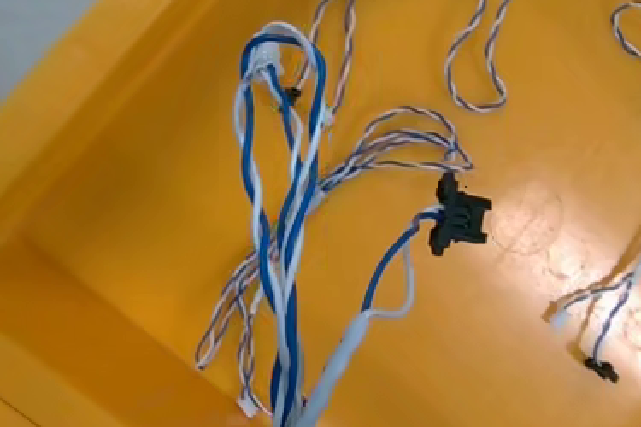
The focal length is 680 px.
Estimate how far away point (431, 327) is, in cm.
27.5
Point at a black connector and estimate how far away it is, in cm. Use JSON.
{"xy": [462, 217], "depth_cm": 27.0}
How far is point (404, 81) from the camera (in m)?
0.26
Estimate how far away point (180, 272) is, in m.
0.26
